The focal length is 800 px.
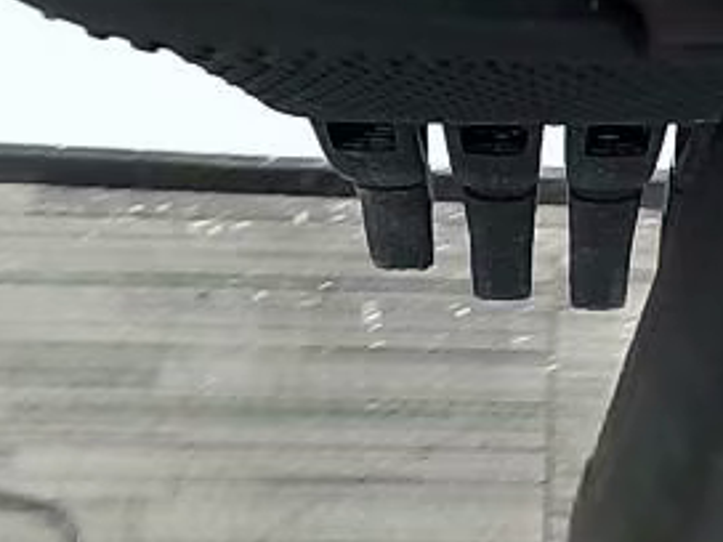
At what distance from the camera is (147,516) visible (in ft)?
2.038

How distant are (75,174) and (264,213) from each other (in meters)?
0.141

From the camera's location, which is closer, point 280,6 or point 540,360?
point 280,6

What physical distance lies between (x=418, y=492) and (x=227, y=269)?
0.711ft

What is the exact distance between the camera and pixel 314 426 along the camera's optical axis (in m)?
0.615

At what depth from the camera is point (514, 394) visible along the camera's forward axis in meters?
0.593

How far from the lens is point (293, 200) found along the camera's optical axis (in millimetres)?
647

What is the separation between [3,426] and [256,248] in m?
0.206

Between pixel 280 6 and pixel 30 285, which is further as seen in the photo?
pixel 30 285

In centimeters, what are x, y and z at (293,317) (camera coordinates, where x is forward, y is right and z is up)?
(63.2, -4.6, -3.4)

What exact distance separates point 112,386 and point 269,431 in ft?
0.374

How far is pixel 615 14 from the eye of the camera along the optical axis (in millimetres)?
59

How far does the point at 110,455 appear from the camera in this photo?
63.2 centimetres

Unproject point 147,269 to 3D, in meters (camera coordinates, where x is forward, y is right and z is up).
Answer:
(0.654, -0.149, 0.002)

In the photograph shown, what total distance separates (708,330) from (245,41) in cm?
4.4

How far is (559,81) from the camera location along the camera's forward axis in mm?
78

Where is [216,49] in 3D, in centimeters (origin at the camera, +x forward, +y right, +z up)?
(7.7, -1.2, 2.0)

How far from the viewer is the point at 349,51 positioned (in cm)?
7.2

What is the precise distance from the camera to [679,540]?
2.56 inches

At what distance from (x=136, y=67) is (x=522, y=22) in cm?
56.7

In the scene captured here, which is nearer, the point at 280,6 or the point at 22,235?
the point at 280,6
